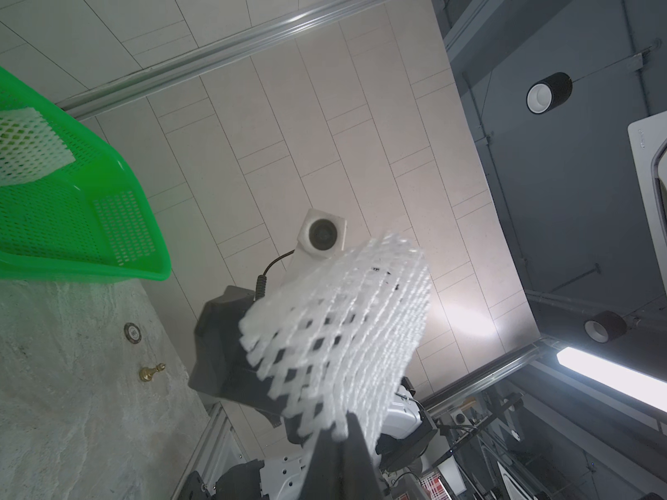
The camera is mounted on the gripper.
I need to know which of the green basket near (x=61, y=217) and the surface at (x=339, y=143) is farther from the camera.
Answer: the surface at (x=339, y=143)
Distance of the surface at (x=115, y=134) from the lens?
Answer: approximately 26.2 inches
Given the surface at (x=178, y=290) and the surface at (x=43, y=19), return the one closer to the camera.
Answer: the surface at (x=43, y=19)
Give me the depth of the surface at (x=290, y=234).
Answer: approximately 28.6 inches
Estimate the distance between the camera and the surface at (x=167, y=457).
Answer: approximately 18.6 inches
